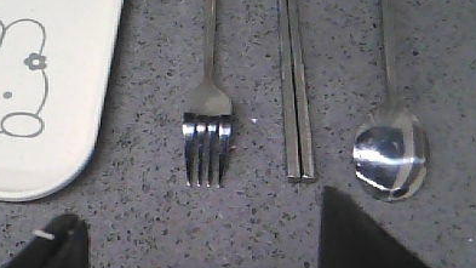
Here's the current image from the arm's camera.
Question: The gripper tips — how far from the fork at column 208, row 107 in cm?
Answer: Close to 19.0 centimeters.

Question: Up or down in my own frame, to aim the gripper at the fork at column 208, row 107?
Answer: In the gripper frame, pointing straight at the fork at column 208, row 107 requires the gripper to move down.

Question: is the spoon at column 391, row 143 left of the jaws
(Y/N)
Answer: N

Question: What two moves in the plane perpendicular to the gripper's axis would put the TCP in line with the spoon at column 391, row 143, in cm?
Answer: Move the gripper 9.4 centimeters right and 6.0 centimeters down.

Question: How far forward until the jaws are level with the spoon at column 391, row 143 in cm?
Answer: Approximately 17.6 centimeters.

